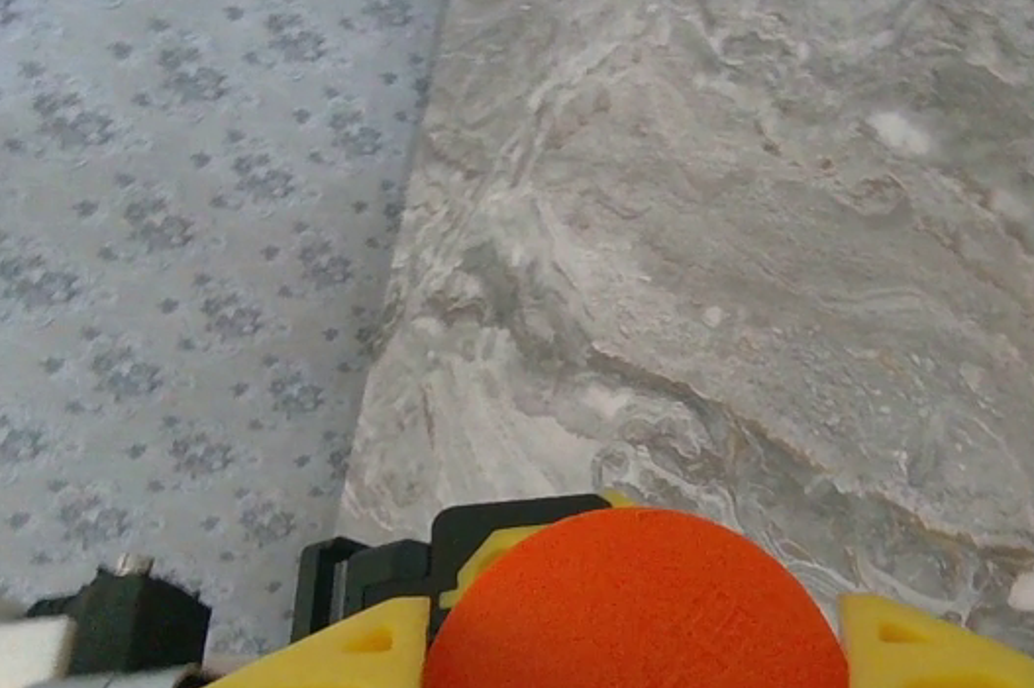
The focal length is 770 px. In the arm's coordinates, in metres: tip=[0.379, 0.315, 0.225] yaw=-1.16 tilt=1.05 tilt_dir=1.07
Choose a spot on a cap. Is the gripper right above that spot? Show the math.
Cap: pixel (636, 667)
Spot straight below the gripper: (627, 643)
Gap right in the picture ≈ 0.010 m
Gap up in the picture ≈ -0.002 m
Picture right, in the arm's axes = (cos(yaw), sin(yaw)) = (cos(-1.16), sin(-1.16)) = (0.399, -0.917)
Picture up, in the arm's axes = (-sin(yaw), cos(yaw)) = (0.917, 0.399)
Move = gap right × picture right + gap up × picture up = 0.010 × (0.399, -0.917) + (-0.002) × (0.917, 0.399) = (0.002, -0.010) m
Goal = tip + move = (0.379, 0.315) + (0.002, -0.010) = (0.381, 0.305) m
Distance to move = √(0.002² + (-0.010)²) = 0.010 m
Lined up (within 0.02 m)? 0.010 < 0.02, so yes
